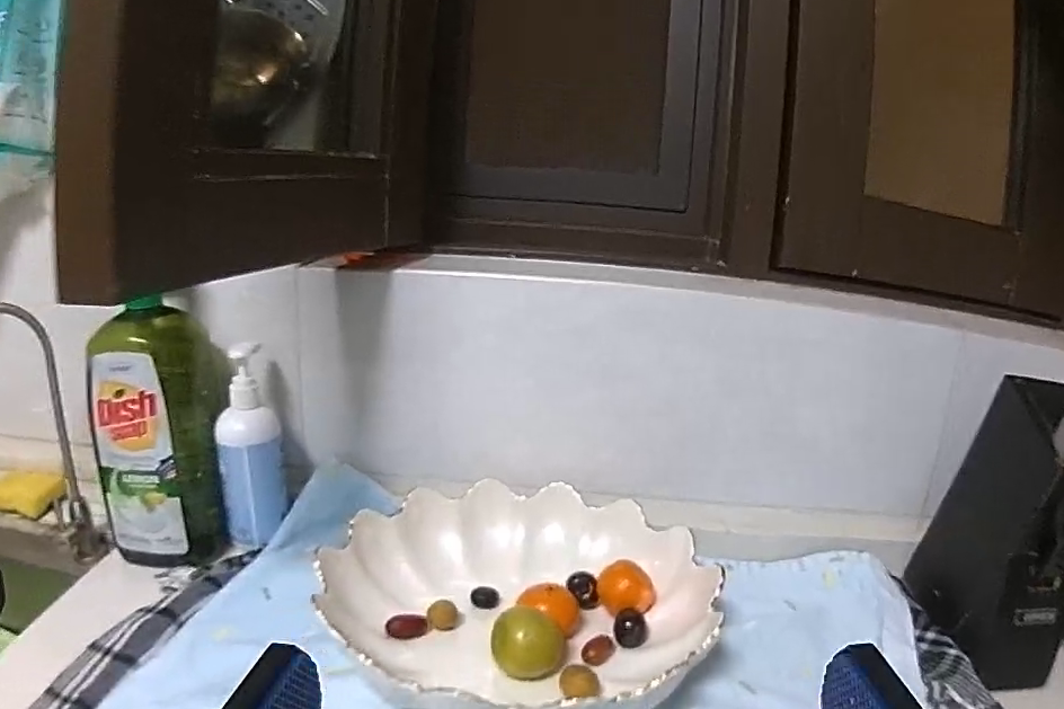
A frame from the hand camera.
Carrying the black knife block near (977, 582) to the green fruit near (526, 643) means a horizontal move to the left in the frame.
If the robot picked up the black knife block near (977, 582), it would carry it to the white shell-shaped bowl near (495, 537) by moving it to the left in the frame.
